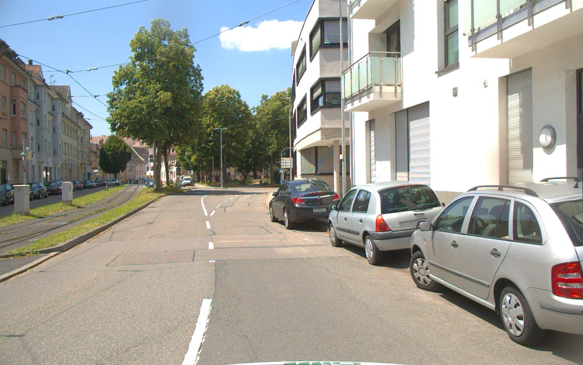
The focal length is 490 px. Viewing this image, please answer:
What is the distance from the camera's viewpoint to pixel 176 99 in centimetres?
5092

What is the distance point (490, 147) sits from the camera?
10.8 m

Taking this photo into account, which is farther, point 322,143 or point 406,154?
point 322,143

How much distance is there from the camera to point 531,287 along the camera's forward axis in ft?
14.6

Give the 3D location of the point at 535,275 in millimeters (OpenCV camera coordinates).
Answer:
(2163, 823, 4435)

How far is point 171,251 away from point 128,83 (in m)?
45.7

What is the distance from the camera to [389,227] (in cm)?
886

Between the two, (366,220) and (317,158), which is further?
(317,158)

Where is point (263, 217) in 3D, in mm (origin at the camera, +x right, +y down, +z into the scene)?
(-1428, 1552, 21161)

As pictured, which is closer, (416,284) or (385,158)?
(416,284)

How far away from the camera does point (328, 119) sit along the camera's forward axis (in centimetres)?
2591

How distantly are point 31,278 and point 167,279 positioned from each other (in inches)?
97.1

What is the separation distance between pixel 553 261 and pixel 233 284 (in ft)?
15.0

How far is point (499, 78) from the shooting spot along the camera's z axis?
10488 mm

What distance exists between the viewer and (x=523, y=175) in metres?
10.1

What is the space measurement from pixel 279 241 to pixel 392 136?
5.93 meters

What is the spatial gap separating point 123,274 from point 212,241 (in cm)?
427

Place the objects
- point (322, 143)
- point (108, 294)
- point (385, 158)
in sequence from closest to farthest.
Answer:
point (108, 294), point (385, 158), point (322, 143)

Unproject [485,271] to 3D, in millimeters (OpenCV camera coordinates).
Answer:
(2067, 954, 5341)

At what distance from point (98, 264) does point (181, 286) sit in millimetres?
3317

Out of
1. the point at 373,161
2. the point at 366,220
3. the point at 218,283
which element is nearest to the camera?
the point at 218,283

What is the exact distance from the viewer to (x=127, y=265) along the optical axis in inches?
370

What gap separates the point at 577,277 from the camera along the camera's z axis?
4.14 meters
